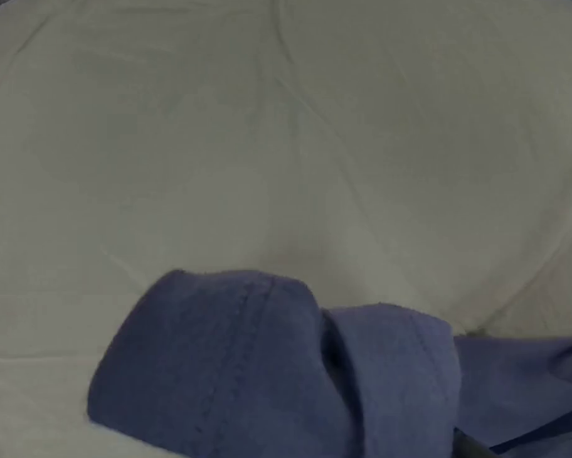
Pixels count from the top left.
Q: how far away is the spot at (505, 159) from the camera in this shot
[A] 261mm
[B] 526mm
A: [A] 261mm
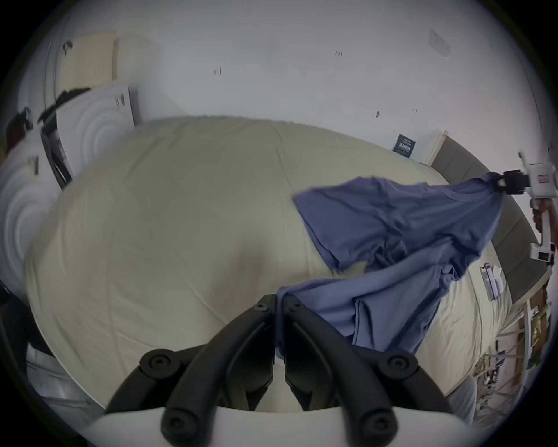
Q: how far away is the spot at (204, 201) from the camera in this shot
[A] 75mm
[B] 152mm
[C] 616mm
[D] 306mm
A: [D] 306mm
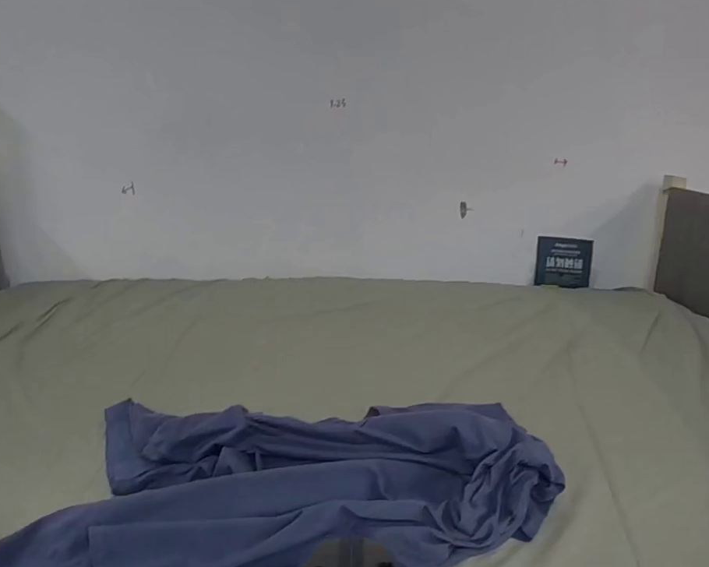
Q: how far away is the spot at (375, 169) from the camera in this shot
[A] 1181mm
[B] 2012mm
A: [A] 1181mm
